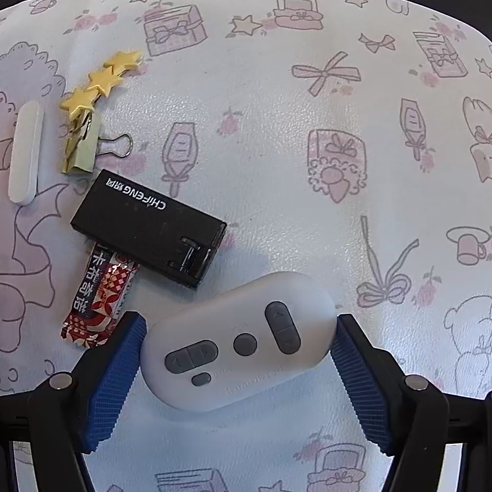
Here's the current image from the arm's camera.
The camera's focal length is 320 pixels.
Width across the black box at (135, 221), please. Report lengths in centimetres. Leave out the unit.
3.2
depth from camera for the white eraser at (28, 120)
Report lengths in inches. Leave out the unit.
6.2
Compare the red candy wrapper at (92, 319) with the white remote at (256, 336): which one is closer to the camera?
white remote
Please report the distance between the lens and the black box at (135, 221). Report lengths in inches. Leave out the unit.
5.5
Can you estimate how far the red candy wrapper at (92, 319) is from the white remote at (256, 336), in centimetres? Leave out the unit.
8.3
